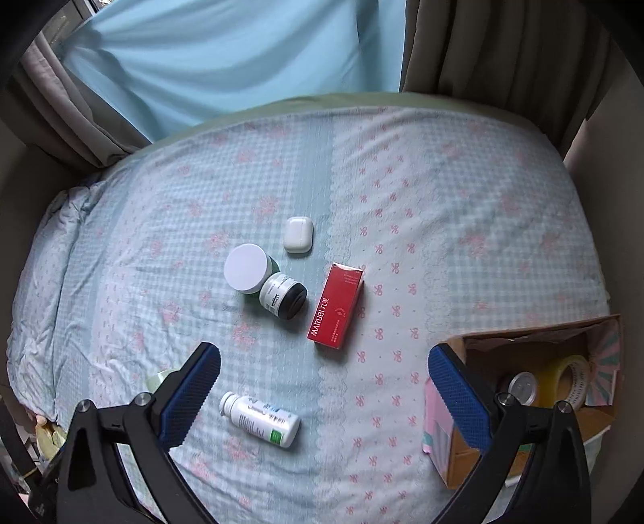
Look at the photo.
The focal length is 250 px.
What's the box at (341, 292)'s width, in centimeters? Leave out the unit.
4.3
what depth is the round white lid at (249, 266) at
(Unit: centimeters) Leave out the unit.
33.2
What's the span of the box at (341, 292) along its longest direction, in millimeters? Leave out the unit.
103
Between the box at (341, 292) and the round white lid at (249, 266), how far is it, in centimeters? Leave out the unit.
13.1
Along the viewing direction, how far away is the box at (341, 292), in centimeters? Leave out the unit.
31.1
